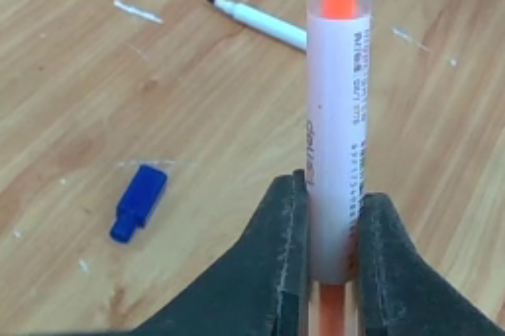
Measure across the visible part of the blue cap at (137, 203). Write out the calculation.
Real size ≈ 3.3 cm
Opposite edges: (118, 242), (154, 170)
Size in pixels = √((154 - 118)² + (242 - 170)²) = 80 px
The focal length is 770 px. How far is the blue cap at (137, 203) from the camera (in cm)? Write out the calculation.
Distance = focal length · real size / size in pixels = 770 · 3.3 / 80 = 31.8 cm
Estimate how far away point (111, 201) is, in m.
0.324
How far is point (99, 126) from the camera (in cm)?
34.3
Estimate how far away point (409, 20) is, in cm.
43.8
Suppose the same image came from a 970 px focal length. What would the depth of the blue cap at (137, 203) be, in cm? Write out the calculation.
Distance = focal length · real size / size in pixels = 970 · 3.3 / 80 = 40.0 cm
